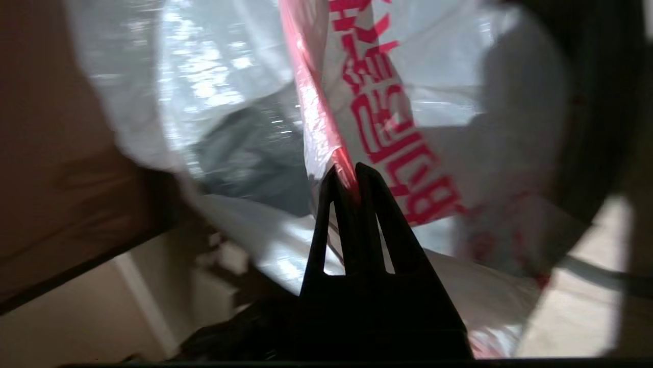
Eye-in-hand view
depth to pixel (48, 124) = 21.8 inches
measured distance pixel (554, 330) to pixel (155, 206) = 31.9 inches
pixel (155, 206) distance from lens = 31.3 inches
farther from camera (pixel (117, 59) vs pixel (35, 249)) = pixel (35, 249)
